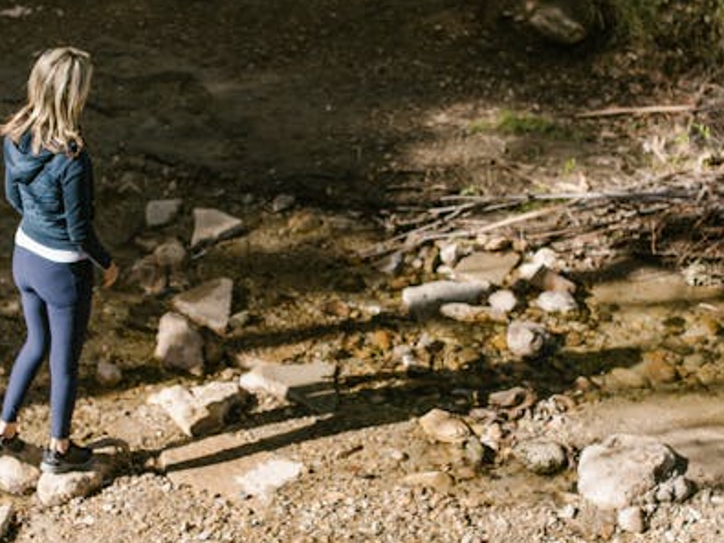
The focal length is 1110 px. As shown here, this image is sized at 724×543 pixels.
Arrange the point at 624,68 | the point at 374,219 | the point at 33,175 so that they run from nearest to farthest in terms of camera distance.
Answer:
the point at 33,175, the point at 374,219, the point at 624,68

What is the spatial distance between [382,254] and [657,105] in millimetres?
2162

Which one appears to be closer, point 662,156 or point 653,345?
point 653,345

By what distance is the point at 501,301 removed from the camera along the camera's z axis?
5379mm

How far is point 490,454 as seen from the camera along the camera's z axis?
14.9 feet

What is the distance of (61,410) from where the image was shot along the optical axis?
4154 mm

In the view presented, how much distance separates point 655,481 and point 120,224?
118 inches

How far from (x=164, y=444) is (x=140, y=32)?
3.77 metres

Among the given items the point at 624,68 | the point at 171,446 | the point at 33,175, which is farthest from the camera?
the point at 624,68

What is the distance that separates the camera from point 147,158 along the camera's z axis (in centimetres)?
625

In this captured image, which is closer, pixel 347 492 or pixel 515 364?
pixel 347 492

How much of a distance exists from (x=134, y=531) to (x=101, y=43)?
13.7ft

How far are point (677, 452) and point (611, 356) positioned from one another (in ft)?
2.32

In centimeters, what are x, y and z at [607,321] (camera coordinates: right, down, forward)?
(115, 23, 538)

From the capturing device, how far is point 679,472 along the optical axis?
4.38 meters

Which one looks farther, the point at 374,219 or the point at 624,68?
the point at 624,68

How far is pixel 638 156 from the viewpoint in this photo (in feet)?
21.1

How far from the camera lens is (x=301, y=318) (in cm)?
532

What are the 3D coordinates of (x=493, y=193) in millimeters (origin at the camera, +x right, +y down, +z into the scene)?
(715, -427, 6120)

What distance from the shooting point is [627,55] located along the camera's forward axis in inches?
283

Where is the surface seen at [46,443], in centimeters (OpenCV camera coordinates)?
(-129, 70, 449)

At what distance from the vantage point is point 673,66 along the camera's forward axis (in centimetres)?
710

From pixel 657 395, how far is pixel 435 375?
37.2 inches
